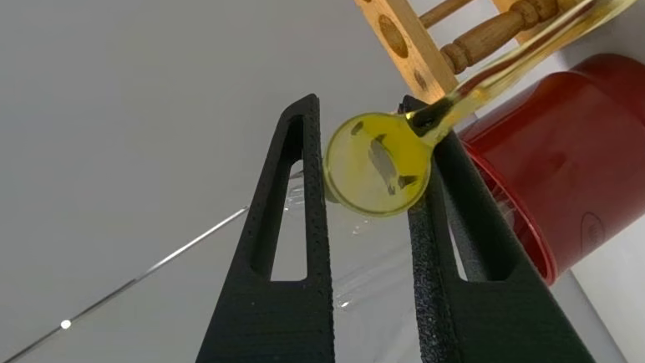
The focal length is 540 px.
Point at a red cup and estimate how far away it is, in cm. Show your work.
Pixel: (585, 145)
Edges: (542, 79), (633, 221)
Apparent size = √((633 - 542)² + (221 - 79)²) = 169 px
Real size ≈ 7.5 cm
Distance = focal length · real size / apparent size = 540 · 7.5 / 169 = 24.0 cm
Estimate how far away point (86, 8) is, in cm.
43.0
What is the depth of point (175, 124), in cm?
43.8
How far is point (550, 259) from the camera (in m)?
0.23
